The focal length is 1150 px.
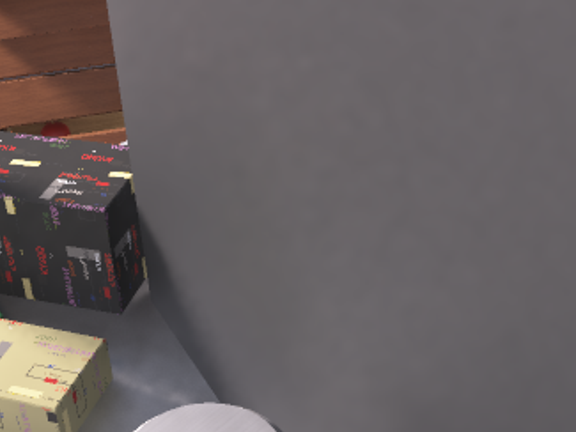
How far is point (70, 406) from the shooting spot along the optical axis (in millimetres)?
579

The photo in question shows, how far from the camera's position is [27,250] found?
0.666 metres

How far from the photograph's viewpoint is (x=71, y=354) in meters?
0.598

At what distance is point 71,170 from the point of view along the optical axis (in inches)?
26.34

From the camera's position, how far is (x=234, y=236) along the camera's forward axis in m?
0.500

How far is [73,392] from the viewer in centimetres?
58.1

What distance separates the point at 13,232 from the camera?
0.662 m

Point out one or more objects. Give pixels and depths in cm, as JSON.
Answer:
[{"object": "box", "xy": [29, 383], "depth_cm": 58.1}]
